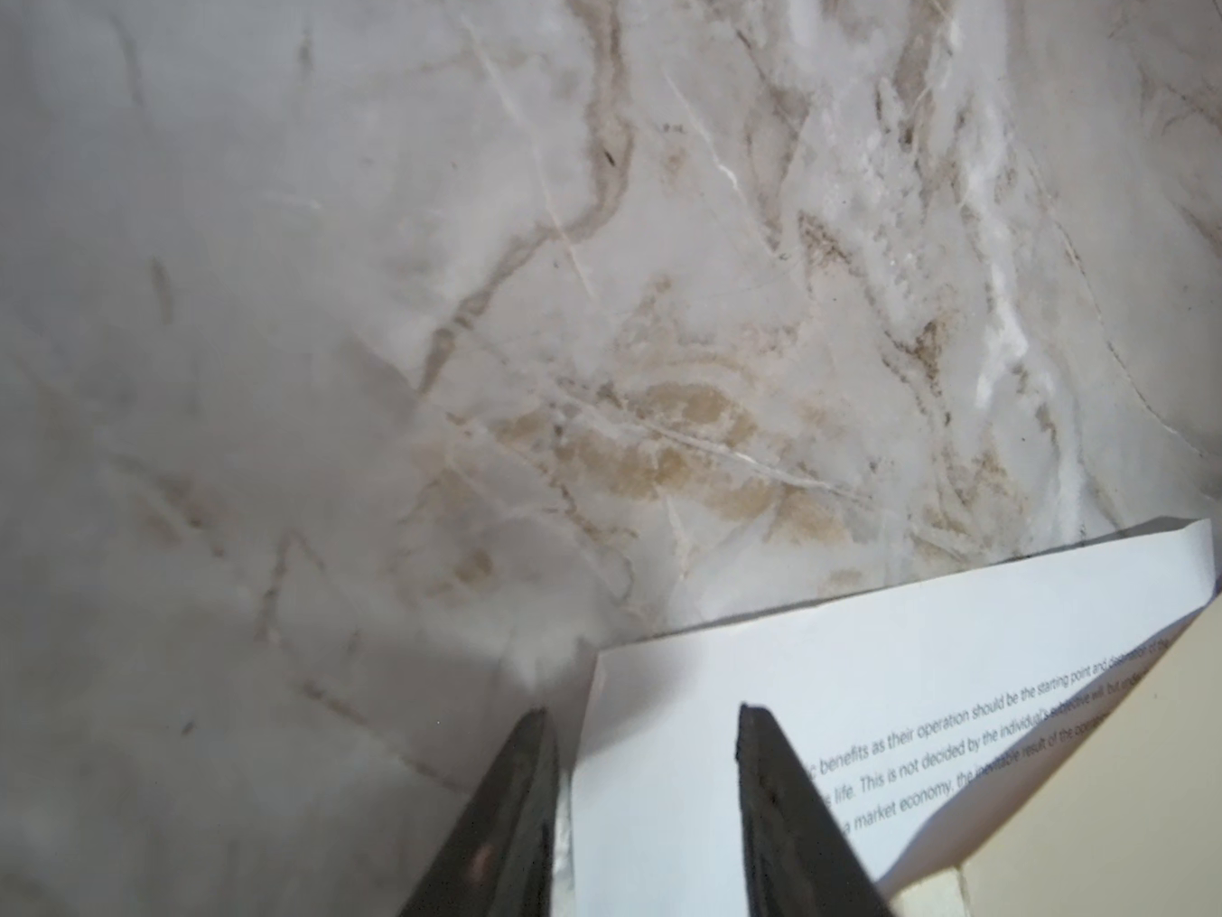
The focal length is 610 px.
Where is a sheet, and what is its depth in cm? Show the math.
Location: (943, 681)
Edges: (866, 593), (918, 832)
Apparent size = sqrt((918 - 866)^2 + (832 - 593)^2) = 245 px
Physical size ≈ 5.0 cm
Depth = focal length * physical size / apparent size = 610 * 5.0 / 245 = 12.4 cm
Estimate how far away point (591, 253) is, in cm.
10.6
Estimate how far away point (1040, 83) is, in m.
0.164
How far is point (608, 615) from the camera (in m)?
0.104
